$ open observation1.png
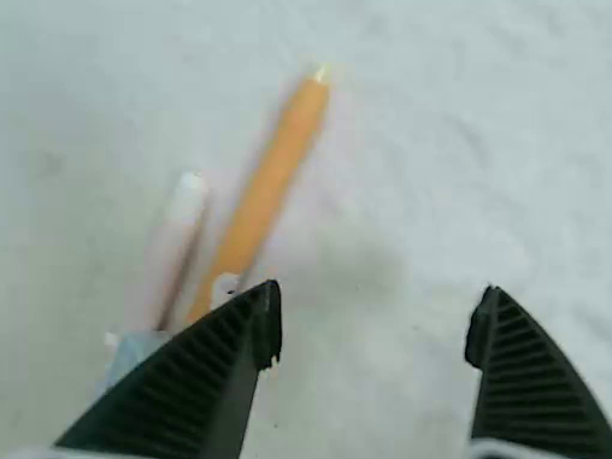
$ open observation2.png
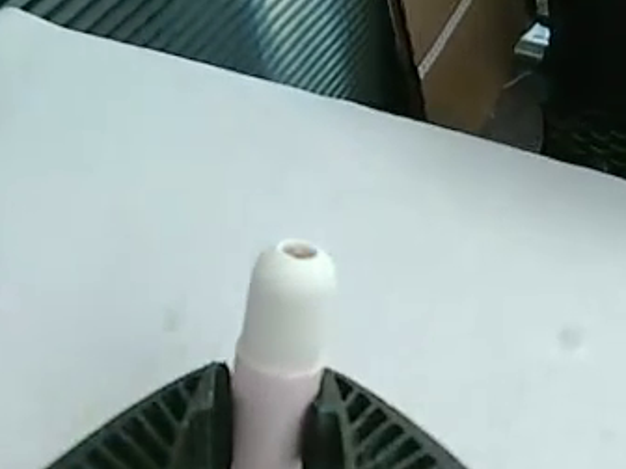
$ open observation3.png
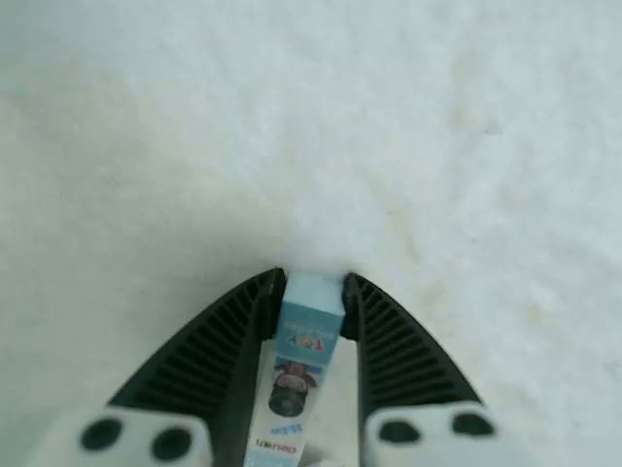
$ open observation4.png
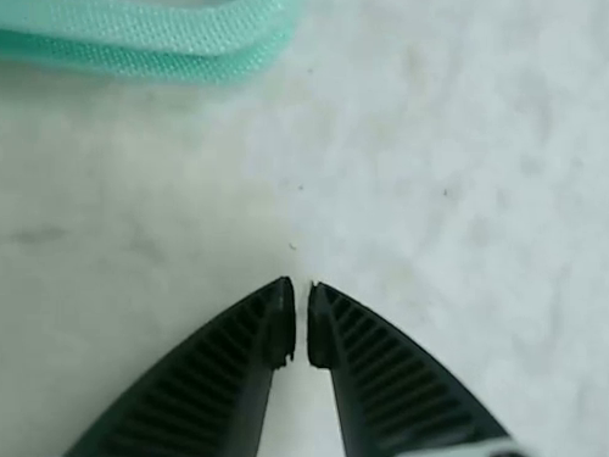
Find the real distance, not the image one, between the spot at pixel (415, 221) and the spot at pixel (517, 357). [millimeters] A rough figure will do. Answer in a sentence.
My estimate is 46 millimetres.
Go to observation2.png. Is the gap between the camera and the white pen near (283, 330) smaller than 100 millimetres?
No.
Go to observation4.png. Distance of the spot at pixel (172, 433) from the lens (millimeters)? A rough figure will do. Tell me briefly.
Depth: 90 millimetres.
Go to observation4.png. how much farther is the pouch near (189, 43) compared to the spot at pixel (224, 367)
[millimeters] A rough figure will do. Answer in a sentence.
It's 30 millimetres farther away.
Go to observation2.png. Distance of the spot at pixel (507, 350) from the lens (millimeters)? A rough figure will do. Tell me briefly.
Close to 430 millimetres.
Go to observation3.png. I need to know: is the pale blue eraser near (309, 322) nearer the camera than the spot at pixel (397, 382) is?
No.
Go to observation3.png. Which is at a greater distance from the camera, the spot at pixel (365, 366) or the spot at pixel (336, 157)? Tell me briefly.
The spot at pixel (336, 157), by depth.
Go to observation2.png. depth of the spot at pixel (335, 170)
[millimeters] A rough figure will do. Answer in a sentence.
It's 526 millimetres away.
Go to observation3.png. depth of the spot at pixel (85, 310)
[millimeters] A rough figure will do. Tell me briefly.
Depth: 143 millimetres.
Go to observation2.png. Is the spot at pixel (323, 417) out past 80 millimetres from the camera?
Yes.
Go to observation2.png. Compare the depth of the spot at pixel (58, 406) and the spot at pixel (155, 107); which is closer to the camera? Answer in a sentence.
The spot at pixel (58, 406) is nearer.
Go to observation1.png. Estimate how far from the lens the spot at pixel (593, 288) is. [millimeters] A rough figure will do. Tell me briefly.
Maybe 156 millimetres.
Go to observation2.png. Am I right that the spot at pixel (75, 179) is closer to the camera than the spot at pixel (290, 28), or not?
Yes.
